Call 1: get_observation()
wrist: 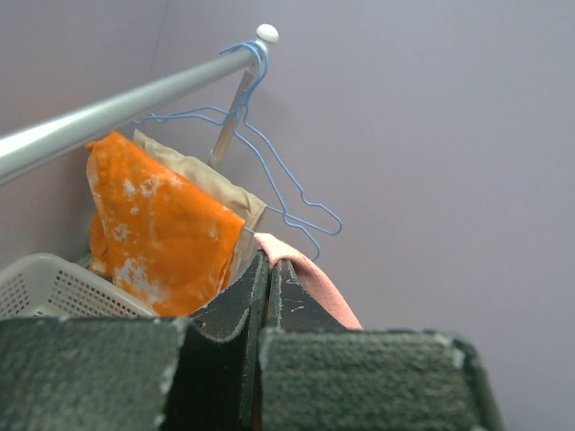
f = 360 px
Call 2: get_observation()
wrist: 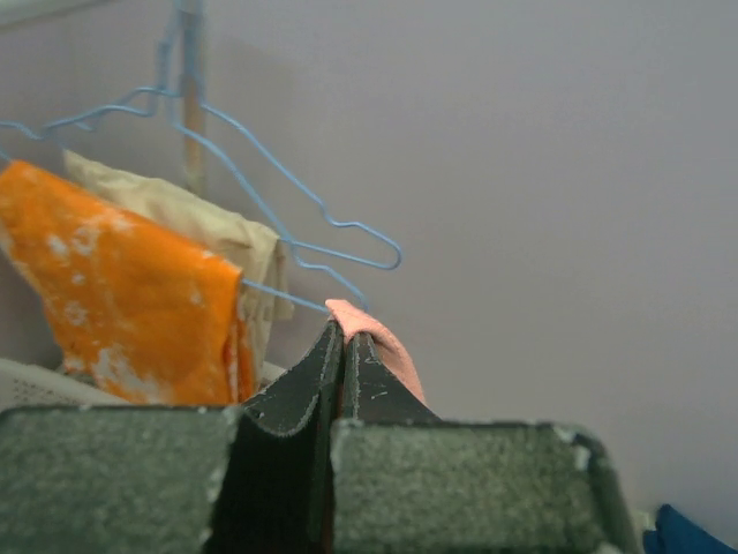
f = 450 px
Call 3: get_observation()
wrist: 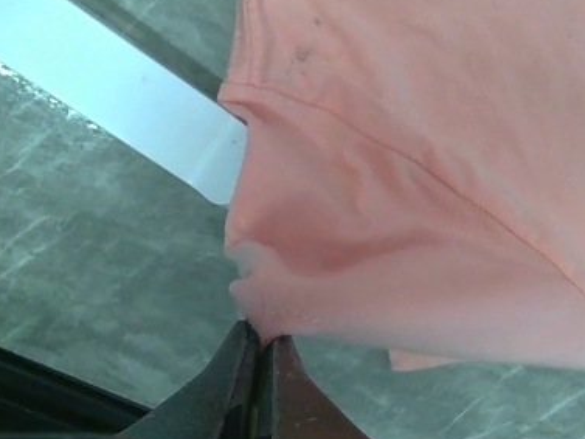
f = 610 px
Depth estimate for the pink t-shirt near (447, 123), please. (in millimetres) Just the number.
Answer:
234
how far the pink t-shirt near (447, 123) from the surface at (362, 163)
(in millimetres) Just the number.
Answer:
36
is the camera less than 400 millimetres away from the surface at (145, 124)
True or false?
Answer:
True
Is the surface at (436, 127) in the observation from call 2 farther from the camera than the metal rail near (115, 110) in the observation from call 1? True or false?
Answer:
True
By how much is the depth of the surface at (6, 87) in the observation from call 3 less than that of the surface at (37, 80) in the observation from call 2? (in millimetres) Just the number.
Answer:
245
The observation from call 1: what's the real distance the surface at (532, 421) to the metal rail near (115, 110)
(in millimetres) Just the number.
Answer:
1047
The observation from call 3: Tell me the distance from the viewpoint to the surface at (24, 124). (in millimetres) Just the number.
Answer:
226
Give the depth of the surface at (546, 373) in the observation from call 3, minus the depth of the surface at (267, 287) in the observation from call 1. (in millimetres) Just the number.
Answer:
187
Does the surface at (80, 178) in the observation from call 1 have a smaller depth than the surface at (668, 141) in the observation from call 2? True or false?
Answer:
False
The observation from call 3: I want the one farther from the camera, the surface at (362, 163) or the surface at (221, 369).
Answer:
surface at (362, 163)
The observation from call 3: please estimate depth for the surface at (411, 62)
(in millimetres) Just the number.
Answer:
227
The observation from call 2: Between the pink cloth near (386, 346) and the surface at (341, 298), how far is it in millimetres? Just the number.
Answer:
496
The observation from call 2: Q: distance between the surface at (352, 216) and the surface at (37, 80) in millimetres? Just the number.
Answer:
360
